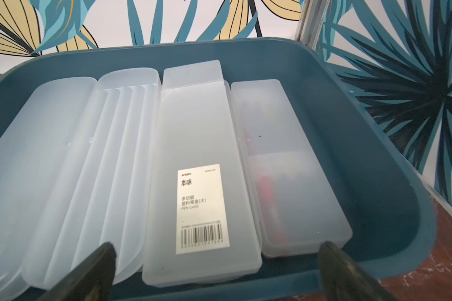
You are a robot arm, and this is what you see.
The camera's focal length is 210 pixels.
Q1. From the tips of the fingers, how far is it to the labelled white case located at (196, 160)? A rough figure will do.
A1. Approximately 78 mm.

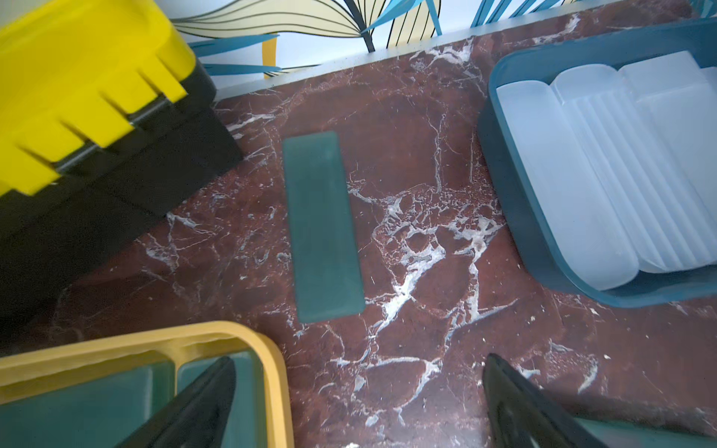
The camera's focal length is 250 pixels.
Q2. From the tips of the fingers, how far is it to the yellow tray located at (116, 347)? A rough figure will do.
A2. Approximately 215 mm.

